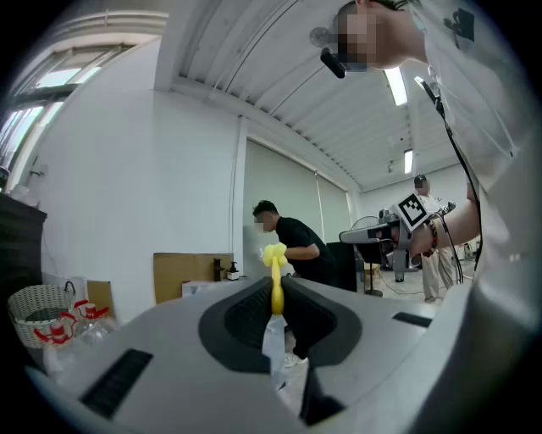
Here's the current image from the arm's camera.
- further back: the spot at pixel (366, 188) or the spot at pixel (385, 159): spot at pixel (366, 188)
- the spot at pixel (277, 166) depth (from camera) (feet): 6.6
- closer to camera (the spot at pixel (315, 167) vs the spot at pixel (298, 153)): spot at pixel (298, 153)
